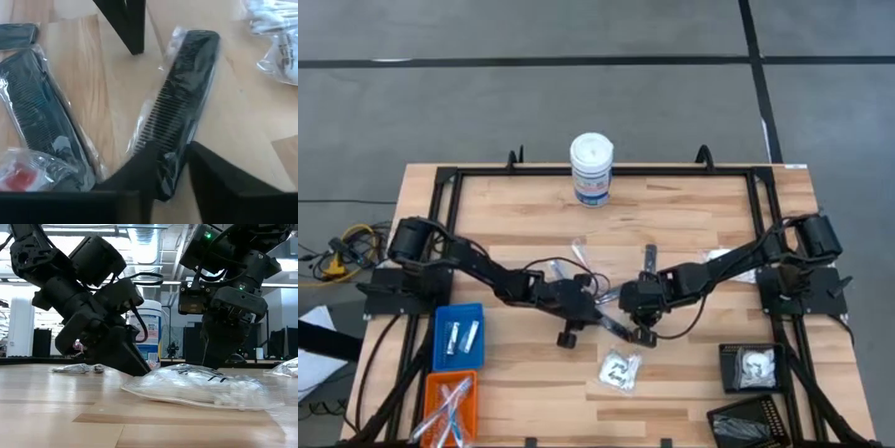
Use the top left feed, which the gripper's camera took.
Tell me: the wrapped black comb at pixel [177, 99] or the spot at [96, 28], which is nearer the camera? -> The wrapped black comb at pixel [177, 99].
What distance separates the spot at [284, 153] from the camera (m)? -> 0.105 m.
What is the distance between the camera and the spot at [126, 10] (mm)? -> 120 mm.
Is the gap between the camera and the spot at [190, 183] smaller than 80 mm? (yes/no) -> No.
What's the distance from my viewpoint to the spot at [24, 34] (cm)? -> 16.1 cm.
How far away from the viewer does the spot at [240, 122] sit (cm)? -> 11.5 cm.
